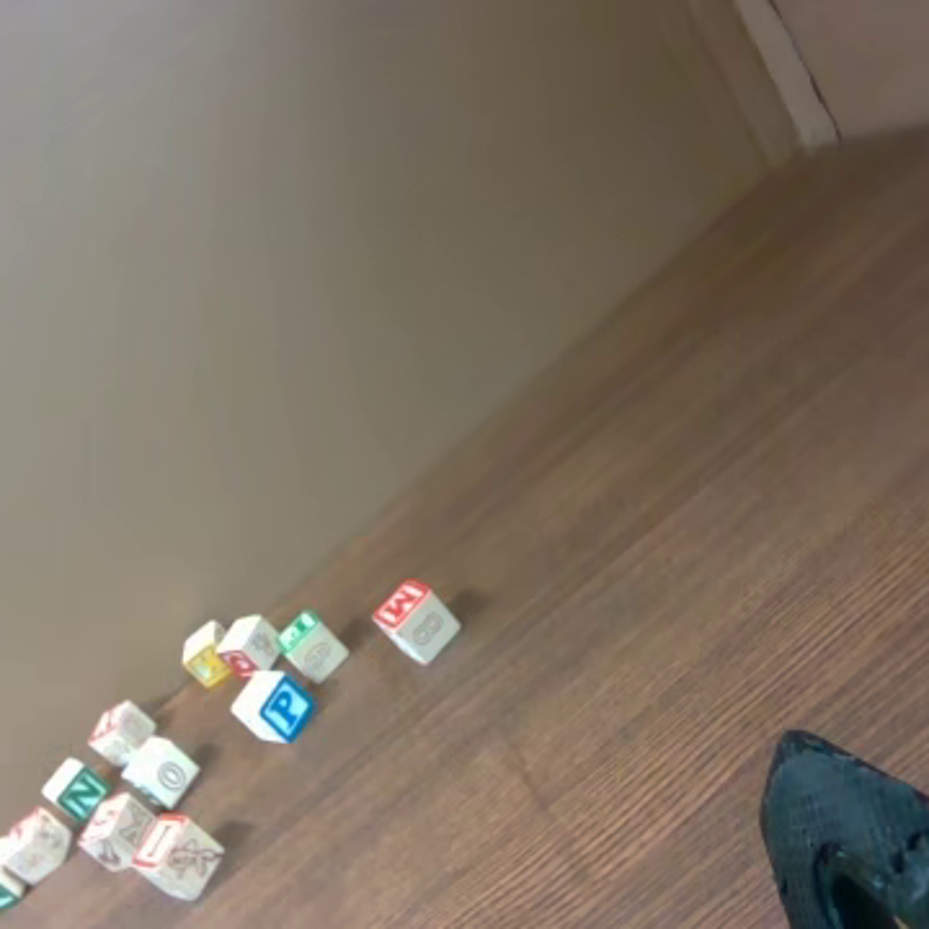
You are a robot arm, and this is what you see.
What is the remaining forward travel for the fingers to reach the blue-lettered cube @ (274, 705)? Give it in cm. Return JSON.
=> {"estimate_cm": 31.4}
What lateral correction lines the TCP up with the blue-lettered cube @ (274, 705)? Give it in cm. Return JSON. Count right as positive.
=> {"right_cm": -5.3}
